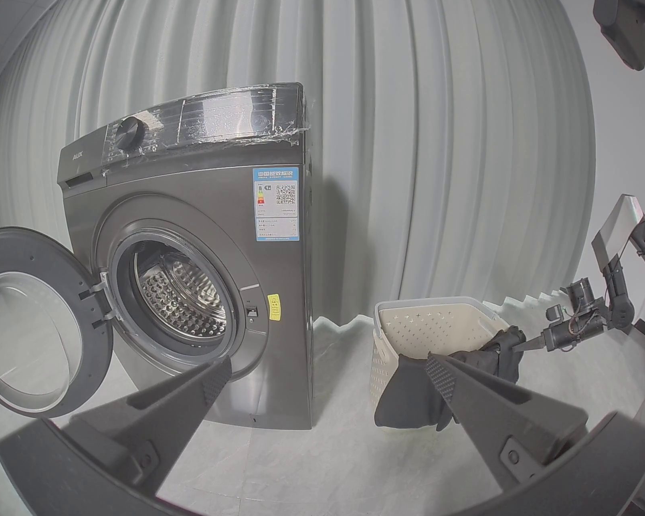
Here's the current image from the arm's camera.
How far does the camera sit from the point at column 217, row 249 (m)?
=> 0.337 metres.
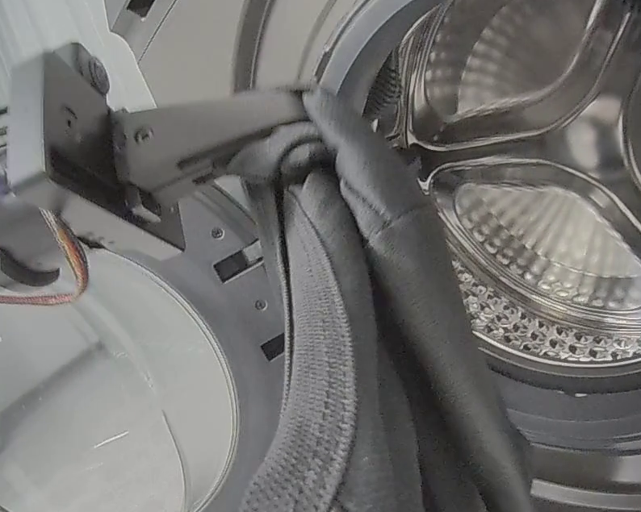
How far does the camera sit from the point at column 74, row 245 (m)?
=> 0.144 metres.
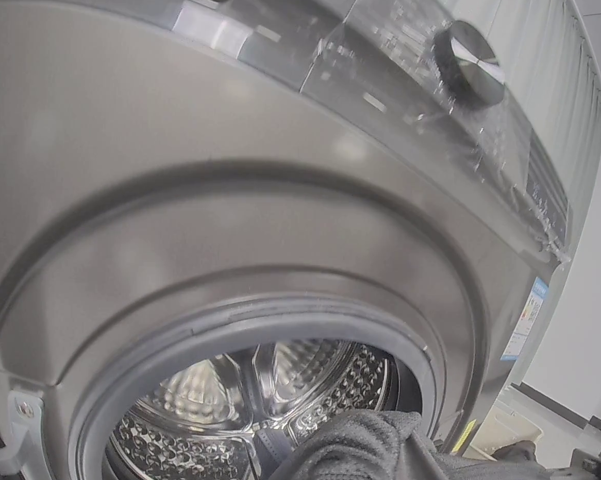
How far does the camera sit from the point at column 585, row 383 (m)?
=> 1.086 metres.
